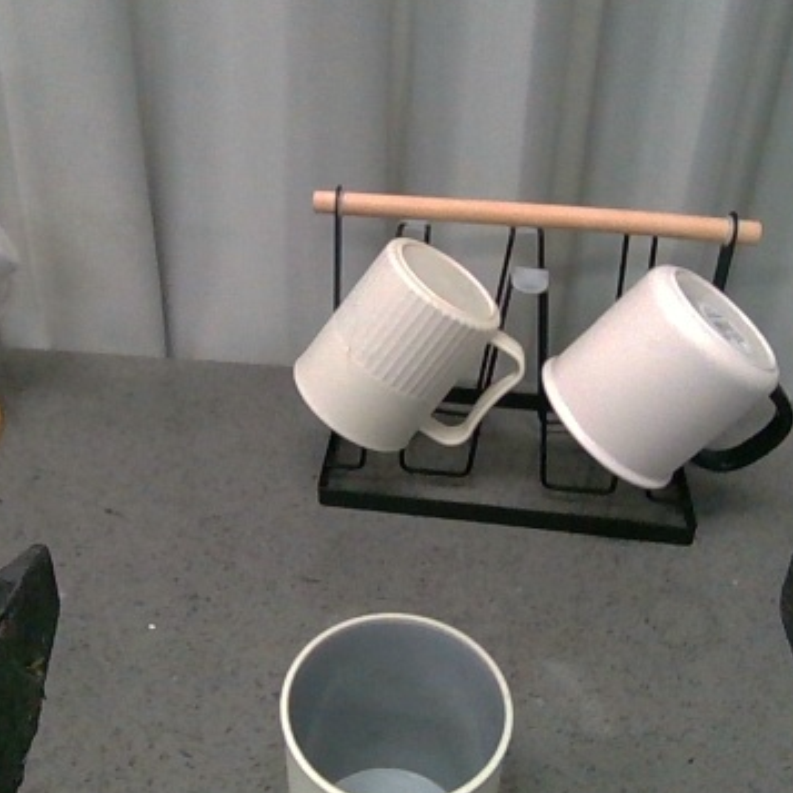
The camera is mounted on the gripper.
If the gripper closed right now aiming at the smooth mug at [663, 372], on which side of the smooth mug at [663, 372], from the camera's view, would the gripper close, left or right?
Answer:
left
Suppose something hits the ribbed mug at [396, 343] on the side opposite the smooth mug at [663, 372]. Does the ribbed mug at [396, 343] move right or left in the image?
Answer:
right
